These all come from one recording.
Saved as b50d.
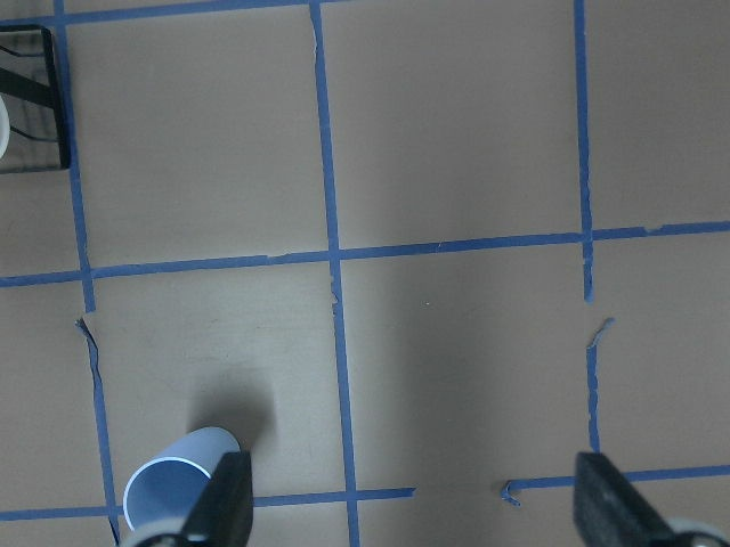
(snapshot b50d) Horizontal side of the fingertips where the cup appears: left
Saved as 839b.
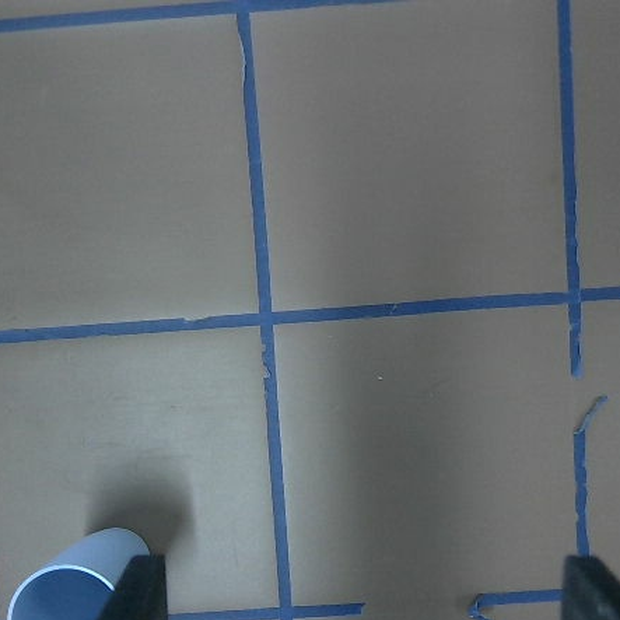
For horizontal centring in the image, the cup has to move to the right.
